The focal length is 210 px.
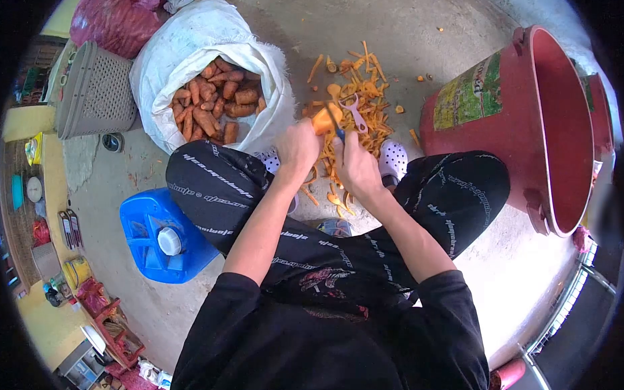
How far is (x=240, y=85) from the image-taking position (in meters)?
0.62

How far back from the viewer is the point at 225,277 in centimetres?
26.6

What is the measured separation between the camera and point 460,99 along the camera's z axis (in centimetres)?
35.0

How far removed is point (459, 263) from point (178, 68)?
1293mm

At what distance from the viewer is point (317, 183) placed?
0.70 m

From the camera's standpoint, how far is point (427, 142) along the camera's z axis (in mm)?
569

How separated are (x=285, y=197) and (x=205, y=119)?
50.5 centimetres

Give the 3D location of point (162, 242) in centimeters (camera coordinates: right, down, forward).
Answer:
(-37.1, 11.8, 40.3)

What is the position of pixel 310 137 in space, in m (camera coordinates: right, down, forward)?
(-0.003, -0.101, 0.352)

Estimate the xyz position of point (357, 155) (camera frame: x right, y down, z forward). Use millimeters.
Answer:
(73, -64, 327)

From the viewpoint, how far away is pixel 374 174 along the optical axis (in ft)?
1.10

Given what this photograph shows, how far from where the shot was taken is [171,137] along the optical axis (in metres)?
0.54

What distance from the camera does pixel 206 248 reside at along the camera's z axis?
0.49 meters

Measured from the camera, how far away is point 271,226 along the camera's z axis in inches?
12.31

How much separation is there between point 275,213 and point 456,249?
0.32 metres

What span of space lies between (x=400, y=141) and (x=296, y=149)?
0.46 m
